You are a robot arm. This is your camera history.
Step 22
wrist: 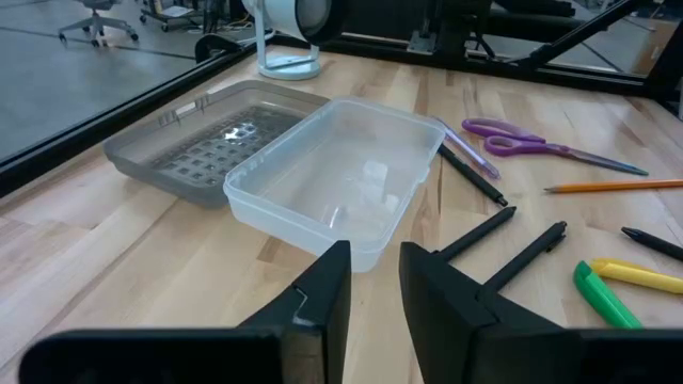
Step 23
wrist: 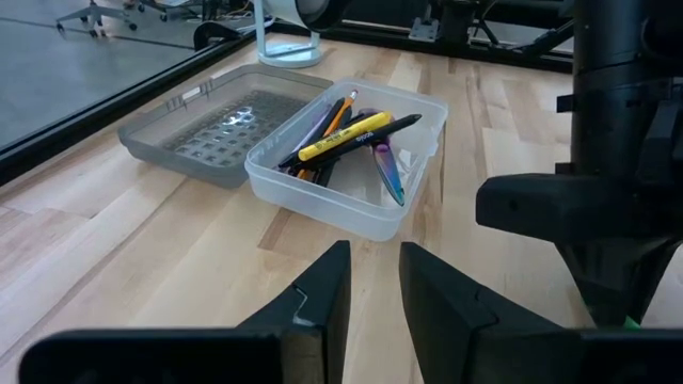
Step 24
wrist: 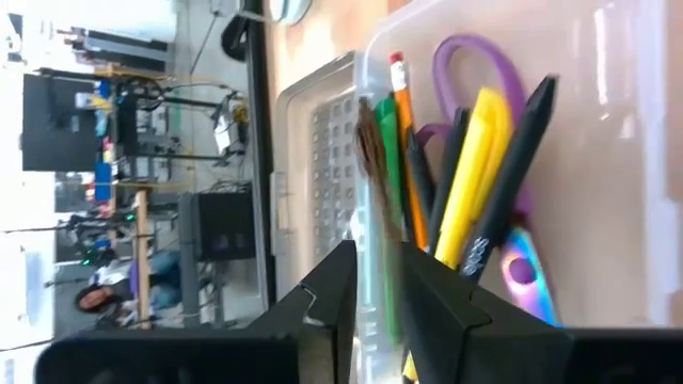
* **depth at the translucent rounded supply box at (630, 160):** 127mm.
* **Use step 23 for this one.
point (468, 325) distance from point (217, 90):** 404mm.
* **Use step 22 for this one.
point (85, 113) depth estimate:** 2182mm.
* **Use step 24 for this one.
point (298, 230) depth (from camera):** 322mm.
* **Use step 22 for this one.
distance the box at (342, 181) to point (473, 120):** 235mm.
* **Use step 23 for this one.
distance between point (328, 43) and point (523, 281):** 558mm.
